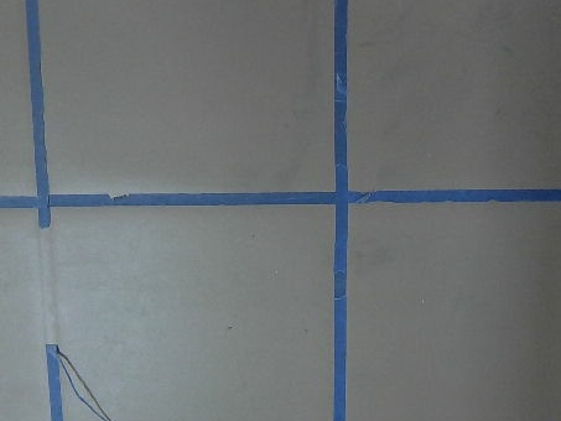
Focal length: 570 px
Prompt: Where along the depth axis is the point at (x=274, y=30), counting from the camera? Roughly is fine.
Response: 46 centimetres

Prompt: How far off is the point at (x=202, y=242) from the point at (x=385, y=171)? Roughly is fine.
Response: 16 centimetres

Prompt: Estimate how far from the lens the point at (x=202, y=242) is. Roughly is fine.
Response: 48 centimetres

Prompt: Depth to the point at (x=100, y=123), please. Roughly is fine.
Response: 47 centimetres

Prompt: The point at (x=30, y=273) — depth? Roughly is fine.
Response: 48 centimetres

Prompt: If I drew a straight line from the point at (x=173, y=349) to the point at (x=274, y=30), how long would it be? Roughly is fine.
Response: 28 centimetres

